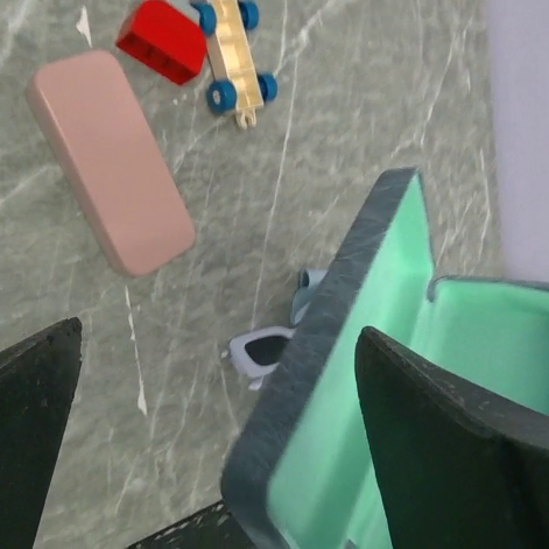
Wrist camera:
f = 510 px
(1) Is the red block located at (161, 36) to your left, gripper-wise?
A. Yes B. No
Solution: A.
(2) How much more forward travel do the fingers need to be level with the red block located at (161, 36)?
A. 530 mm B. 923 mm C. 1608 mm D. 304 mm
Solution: D.
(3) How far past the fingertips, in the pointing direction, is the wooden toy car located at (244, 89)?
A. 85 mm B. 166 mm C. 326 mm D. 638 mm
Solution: C.
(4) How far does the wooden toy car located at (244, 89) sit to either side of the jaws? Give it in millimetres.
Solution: 9 mm to the right
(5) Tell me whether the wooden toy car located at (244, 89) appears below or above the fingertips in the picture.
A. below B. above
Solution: B.
